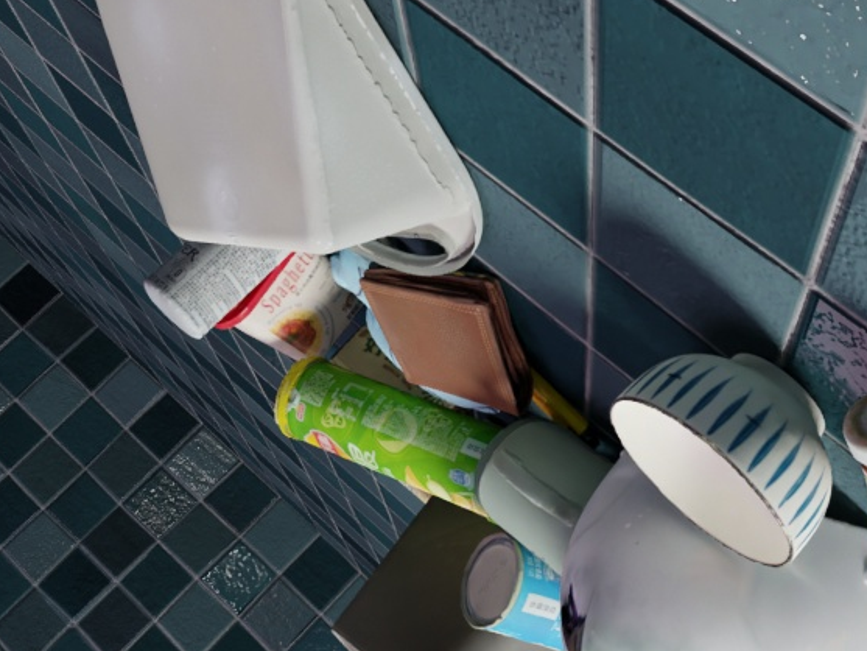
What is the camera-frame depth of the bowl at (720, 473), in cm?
71.4
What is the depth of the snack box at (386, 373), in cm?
129.9
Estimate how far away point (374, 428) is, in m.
1.09
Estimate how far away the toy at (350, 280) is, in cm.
107.3
